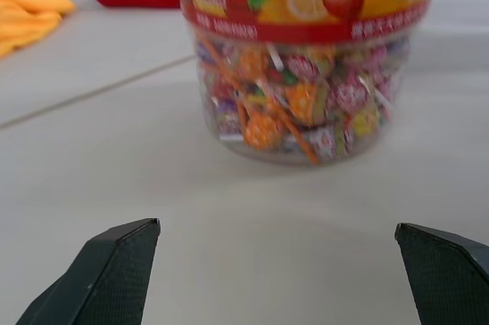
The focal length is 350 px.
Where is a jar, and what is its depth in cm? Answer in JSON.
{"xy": [300, 72], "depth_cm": 16.9}
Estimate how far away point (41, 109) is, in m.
0.269
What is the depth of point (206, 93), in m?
0.207
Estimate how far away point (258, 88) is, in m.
0.181
